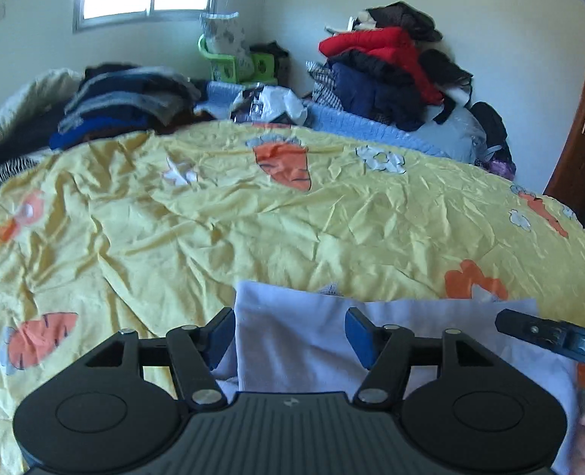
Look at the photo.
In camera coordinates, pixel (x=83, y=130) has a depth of 39.4 centimeters.
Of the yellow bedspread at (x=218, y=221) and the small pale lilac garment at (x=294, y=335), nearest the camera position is the small pale lilac garment.
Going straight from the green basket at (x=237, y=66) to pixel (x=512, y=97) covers 182.7 centimeters.
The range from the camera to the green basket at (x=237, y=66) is 160.5 centimeters.
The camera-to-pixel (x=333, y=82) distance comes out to 123.3 centimeters.
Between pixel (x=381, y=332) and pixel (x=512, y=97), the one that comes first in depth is pixel (x=381, y=332).
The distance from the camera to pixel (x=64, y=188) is 27.5 centimeters.
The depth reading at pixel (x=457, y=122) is 124.5 centimeters.
